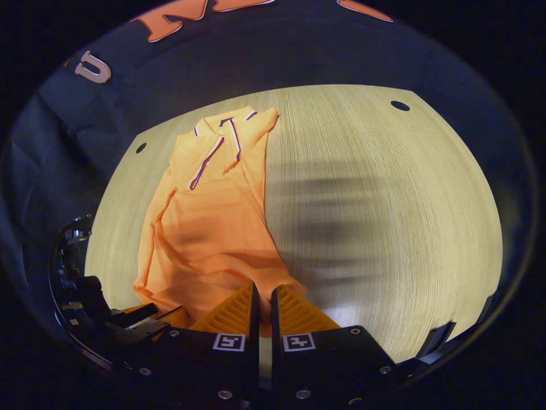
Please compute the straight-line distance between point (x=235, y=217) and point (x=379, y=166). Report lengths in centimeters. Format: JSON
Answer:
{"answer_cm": 24.8}
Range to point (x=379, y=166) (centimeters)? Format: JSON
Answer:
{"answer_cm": 25.8}
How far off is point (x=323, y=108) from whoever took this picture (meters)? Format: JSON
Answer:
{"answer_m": 0.360}
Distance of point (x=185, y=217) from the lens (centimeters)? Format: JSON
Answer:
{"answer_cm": 28.6}
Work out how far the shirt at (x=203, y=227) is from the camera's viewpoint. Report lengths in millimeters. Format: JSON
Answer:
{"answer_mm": 269}
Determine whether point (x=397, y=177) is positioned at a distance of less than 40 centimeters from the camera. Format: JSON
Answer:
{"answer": true}
